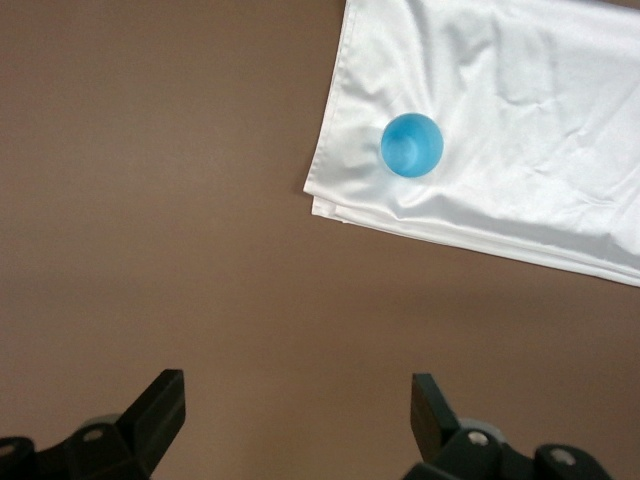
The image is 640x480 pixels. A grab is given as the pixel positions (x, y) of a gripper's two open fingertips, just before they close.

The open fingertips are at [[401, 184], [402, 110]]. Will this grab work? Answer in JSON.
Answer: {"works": true}

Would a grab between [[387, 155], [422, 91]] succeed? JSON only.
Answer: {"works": false, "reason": "finger_hits_object"}

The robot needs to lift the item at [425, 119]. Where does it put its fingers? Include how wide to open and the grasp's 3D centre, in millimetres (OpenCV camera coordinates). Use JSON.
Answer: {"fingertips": [[391, 115], [425, 179]], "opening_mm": 90, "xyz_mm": [106, -120, 480]}

